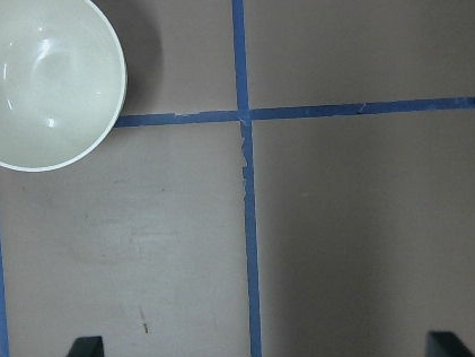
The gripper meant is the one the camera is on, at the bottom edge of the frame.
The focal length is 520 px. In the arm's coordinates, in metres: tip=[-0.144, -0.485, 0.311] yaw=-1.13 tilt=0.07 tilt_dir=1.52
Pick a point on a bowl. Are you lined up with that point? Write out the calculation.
Bowl: at (33, 76)
Spot straight below the gripper: (256, 194)
Gap right in the picture ≈ -0.201 m
Gap up in the picture ≈ 0.109 m
Picture right, in the arm's axes = (cos(yaw), sin(yaw)) = (cos(-1.13), sin(-1.13)) = (0.427, -0.904)
Picture up, in the arm's axes = (-sin(yaw), cos(yaw)) = (0.904, 0.427)
Move = gap right · picture right + gap up · picture up = -0.201 · (0.427, -0.904) + 0.109 · (0.904, 0.427) = (0.013, 0.228) m
Goal = tip + move = (-0.144, -0.485) + (0.013, 0.228) = (-0.131, -0.257) m
Distance to move = √(0.013² + 0.228²) = 0.228 m
Lined up (within 0.02 m)? 0.228 ≥ 0.02, so no
